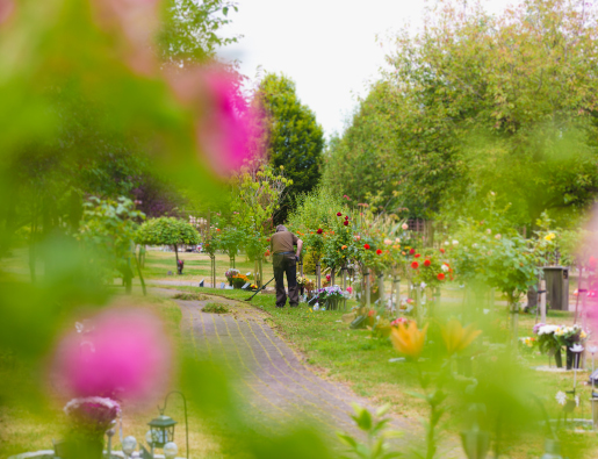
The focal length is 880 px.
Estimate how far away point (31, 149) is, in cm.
141.4
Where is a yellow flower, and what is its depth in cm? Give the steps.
Position in the image: (458, 336)
Endpoints: (444, 341), (481, 330)
Size in pixels = √((481 - 444)² + (341 - 330)²) = 39 px
True size ≈ 9.7 cm
Distance = focal length × true size / size in pixels = 880 × 9.7 / 39 = 218.9 cm
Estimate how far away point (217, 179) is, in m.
1.471
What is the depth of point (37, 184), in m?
1.453
